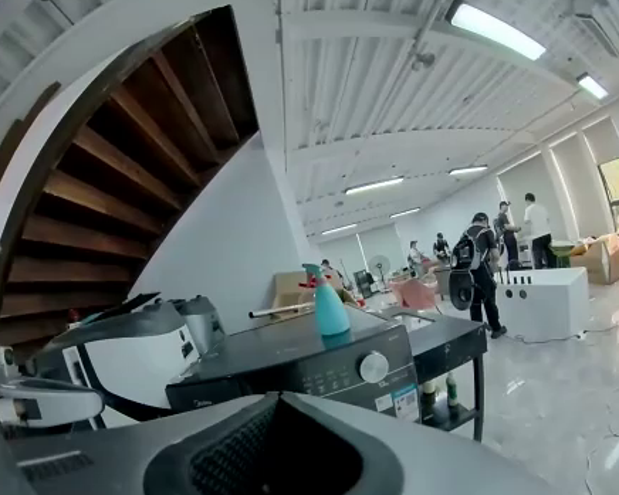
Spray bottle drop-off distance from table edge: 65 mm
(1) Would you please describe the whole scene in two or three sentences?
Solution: The view is of a large white room with a shiny pale floor, ceiling lights and a curved wooden staircase seen from below on the left. In the foreground, a teal spray bottle with a red trigger stands on a dark appliance with a round silver knob, next to a dark table. Several people are further back, including one wearing a black backpack near a white box-shaped unit.
(2) In this image, which is closer: the stickers near 406,404 or the surface at 426,183?
Solution: the stickers near 406,404
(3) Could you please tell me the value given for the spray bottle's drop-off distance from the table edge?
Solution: 65 mm
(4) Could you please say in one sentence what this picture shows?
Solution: It shows a wide-angle view of a bright indoor room with a teal spray bottle on a dark appliance, a wooden staircase on the left, and several people in the background.
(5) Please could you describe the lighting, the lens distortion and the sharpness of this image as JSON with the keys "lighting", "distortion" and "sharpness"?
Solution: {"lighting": "bright, with ceiling lights on", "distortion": "strong wide-angle curving", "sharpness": "somewhat soft, with little fine detail in the background"}
